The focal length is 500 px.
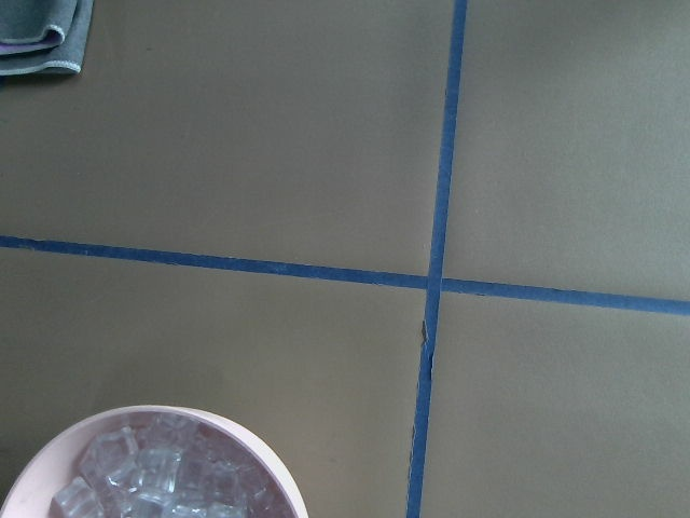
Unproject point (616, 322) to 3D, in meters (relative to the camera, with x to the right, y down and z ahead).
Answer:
(0.197, 0.047, 0.364)

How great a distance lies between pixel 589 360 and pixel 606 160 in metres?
0.151

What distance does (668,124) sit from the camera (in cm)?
37.5

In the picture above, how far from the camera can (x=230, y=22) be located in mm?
429

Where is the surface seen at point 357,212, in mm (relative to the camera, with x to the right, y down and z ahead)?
(9, -36, 397)

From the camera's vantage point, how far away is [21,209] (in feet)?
1.421

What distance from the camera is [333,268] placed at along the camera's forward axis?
0.394 m

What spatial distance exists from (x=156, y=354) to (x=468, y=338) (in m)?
0.247

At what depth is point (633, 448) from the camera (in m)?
0.353

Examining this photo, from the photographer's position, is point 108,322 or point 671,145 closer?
point 671,145

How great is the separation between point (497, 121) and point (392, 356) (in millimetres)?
201

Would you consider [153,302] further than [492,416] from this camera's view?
Yes

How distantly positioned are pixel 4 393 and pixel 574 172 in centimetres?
49.4

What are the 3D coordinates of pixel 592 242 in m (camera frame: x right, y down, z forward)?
(0.184, -0.011, 0.372)

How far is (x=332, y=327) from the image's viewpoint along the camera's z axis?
389 mm

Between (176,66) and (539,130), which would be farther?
(176,66)

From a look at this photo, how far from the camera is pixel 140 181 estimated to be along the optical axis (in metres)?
0.422

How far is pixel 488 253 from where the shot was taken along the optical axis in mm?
380

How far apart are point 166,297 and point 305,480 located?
18.2 centimetres

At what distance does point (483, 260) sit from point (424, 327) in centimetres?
6.8

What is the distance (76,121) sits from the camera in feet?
1.432
